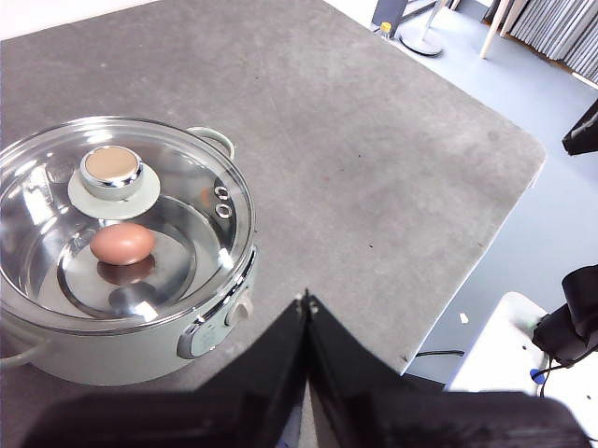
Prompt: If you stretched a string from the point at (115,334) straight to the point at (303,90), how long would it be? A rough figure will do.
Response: Approximately 594 millimeters.

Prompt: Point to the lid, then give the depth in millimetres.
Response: (187,200), 488 millimeters

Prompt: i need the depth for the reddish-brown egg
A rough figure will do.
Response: Approximately 416 millimeters.

